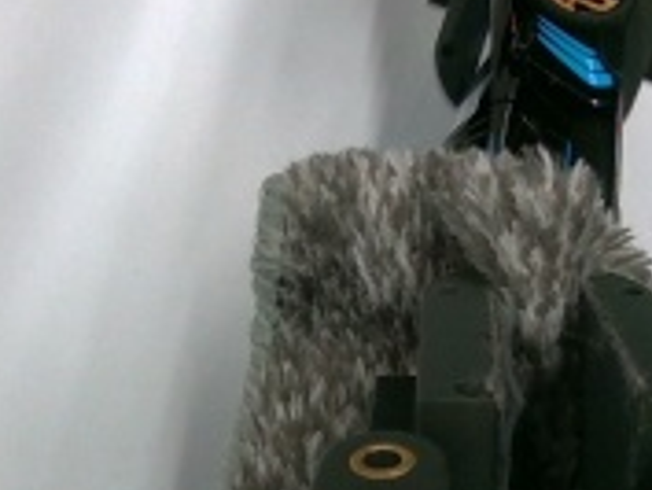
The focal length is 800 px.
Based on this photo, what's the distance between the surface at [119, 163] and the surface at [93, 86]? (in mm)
Roughly 23 millimetres in a straight line.

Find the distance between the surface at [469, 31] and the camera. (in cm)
About 16.6 centimetres.

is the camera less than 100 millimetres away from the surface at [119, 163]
no

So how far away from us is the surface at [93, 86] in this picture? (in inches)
Its depth is about 8.2 inches.

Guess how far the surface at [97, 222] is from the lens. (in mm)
Roughly 194 millimetres from the viewpoint.

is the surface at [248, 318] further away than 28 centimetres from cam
no

